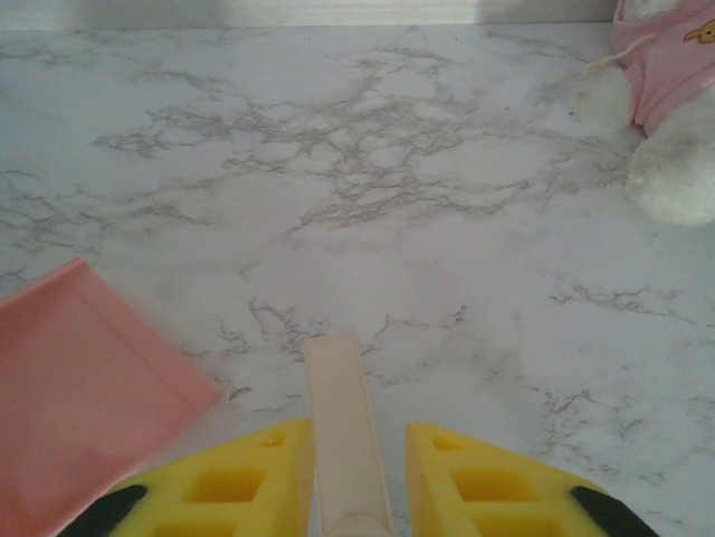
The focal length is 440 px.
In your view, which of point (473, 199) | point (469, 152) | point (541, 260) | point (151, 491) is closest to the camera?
point (151, 491)

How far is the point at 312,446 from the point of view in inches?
3.57

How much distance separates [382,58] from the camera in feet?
1.464

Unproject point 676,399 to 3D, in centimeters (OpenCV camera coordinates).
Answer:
(20.2, 8.1, 27.6)

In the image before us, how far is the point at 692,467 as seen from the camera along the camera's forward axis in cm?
25.6

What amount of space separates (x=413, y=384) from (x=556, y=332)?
0.106m

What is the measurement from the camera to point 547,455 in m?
0.256

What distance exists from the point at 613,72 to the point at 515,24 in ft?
0.511

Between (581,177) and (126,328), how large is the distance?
371mm

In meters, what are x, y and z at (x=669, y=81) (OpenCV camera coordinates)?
(0.253, -0.155, 0.353)

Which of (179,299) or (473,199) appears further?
(473,199)

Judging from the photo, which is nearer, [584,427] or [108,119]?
[584,427]

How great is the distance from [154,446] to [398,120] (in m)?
0.320

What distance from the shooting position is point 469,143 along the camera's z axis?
38.7 cm

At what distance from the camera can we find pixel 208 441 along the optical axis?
0.255 m

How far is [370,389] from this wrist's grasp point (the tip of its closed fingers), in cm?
18.4

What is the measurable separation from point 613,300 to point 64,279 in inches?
15.05

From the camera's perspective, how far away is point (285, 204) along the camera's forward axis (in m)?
0.346

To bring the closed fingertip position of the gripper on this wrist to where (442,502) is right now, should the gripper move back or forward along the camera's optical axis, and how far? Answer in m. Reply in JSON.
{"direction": "back", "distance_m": 0.033}

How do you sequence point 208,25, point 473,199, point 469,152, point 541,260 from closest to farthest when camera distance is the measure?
point 541,260
point 473,199
point 469,152
point 208,25

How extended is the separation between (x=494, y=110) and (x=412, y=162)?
4.27 inches

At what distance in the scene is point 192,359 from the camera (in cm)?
27.9

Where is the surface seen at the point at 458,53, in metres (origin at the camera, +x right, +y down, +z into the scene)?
(0.106, -0.228, 0.455)

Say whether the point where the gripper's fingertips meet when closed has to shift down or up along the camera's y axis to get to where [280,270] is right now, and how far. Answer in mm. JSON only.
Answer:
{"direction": "up", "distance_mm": 37}

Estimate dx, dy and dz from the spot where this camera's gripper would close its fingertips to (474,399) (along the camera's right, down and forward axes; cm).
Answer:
(7.2, 4.3, 17.9)

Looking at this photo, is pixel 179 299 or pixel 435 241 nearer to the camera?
pixel 179 299

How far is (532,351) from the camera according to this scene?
11.40 inches
